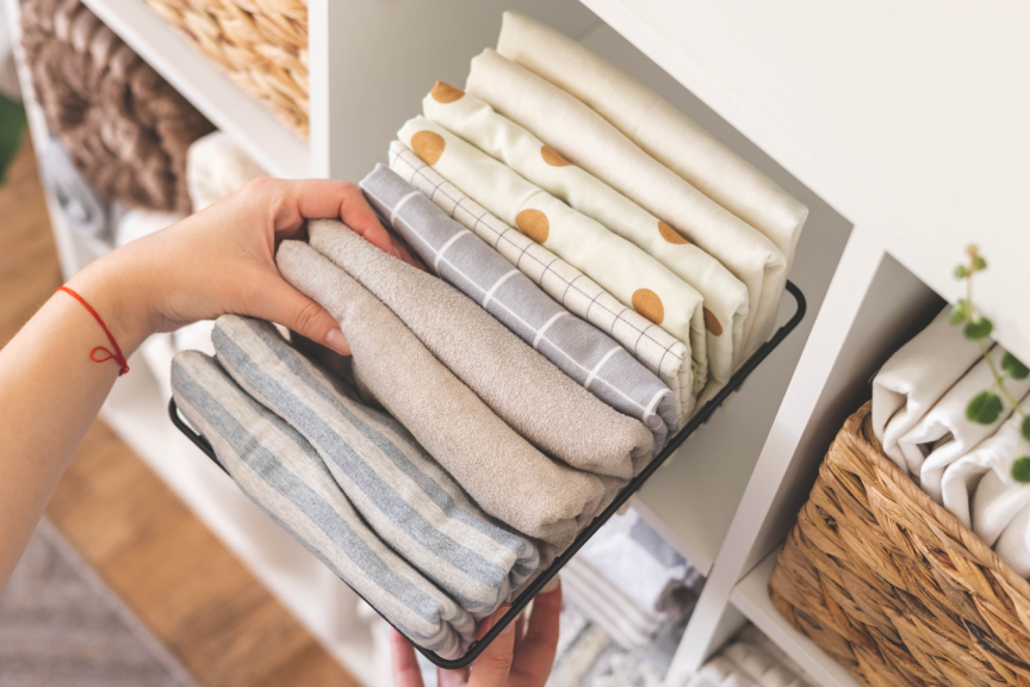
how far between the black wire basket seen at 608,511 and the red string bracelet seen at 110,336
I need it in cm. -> Roughly 31.7 cm in a straight line.
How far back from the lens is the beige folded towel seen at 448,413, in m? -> Its depth is about 0.714 m.
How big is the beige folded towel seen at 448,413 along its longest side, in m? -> I'd guess 0.210 m.
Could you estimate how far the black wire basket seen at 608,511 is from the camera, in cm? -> About 73.2 cm.
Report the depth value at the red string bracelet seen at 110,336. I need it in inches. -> Around 32.6 in.
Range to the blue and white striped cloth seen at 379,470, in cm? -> About 71.8 cm.
